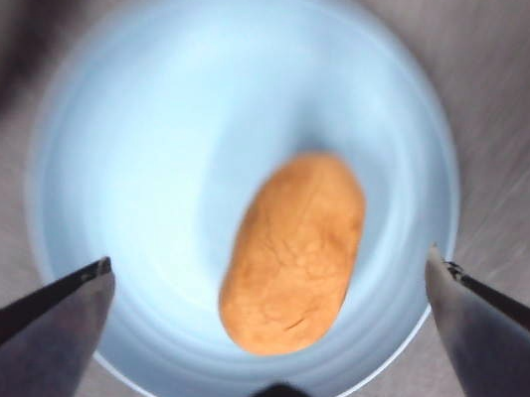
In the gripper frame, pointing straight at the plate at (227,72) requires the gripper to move up.
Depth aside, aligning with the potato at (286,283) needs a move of 6 mm right and 28 mm down.
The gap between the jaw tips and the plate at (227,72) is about 127 mm.
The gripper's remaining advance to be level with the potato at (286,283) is 35 mm.
